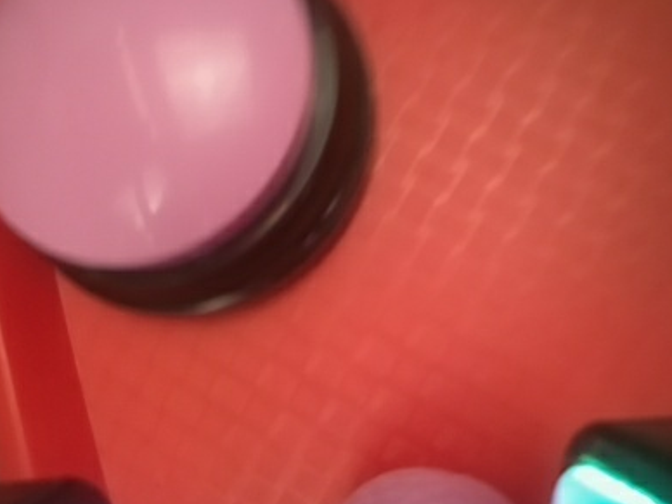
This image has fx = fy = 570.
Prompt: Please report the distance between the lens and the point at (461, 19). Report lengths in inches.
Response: 6.1 inches

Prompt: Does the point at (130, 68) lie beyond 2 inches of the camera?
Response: yes

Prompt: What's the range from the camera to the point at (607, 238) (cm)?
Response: 14.2 centimetres

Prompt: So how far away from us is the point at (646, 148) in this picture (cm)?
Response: 14.3 centimetres

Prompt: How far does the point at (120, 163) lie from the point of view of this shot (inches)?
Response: 4.5 inches

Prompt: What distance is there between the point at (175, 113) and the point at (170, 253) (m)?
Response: 0.027 metres

